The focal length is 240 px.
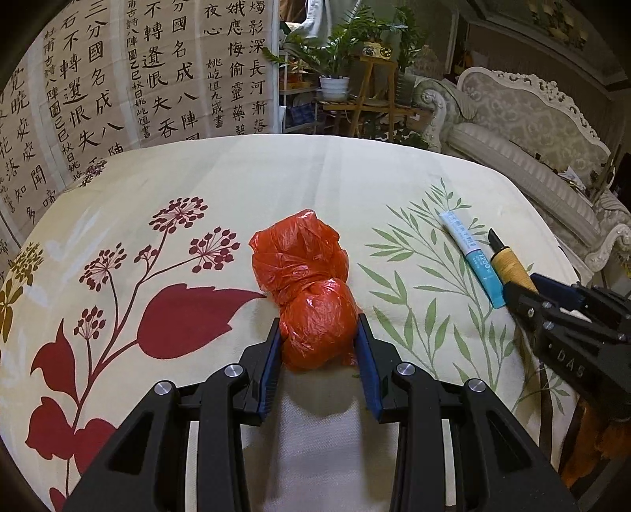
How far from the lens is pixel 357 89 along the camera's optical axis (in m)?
1.001

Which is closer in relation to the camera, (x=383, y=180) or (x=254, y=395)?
(x=254, y=395)

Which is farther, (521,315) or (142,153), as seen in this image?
(142,153)

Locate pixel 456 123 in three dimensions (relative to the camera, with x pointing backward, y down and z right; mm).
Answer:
(-1200, -928, 902)

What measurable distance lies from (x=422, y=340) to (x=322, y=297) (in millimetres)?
69

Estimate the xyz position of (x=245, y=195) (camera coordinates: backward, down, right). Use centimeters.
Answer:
(-20.9, -6.3, -6.7)

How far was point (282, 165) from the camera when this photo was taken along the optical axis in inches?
9.82

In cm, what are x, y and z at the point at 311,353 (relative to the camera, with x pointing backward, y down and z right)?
(-9.7, 3.7, -0.3)

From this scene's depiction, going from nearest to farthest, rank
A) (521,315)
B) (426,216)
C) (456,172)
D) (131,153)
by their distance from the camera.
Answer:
1. (521,315)
2. (426,216)
3. (456,172)
4. (131,153)

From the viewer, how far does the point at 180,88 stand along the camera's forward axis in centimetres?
58.2

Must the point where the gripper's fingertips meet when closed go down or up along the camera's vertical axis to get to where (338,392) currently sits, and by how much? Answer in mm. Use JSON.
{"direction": "down", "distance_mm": 28}

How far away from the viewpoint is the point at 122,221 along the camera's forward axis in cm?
18.3

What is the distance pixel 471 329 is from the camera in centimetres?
13.2

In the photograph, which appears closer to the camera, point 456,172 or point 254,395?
point 254,395

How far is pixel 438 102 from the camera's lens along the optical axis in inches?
46.20

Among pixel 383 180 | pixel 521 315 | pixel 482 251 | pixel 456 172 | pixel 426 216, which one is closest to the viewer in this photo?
pixel 521 315

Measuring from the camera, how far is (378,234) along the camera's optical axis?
0.183 meters

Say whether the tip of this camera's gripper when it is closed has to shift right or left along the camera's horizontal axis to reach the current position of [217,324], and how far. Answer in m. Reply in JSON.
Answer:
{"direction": "left", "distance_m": 0.058}

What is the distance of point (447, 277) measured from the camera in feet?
0.521

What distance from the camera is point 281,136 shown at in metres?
0.309

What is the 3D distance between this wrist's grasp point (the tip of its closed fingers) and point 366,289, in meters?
0.040

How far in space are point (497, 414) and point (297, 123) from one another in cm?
153.0

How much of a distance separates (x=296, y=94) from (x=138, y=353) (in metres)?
1.439

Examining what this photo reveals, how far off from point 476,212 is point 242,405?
0.269 m

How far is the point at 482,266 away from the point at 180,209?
0.265 m

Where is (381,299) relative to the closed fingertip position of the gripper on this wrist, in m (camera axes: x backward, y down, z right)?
(-0.014, -0.014, 0.039)
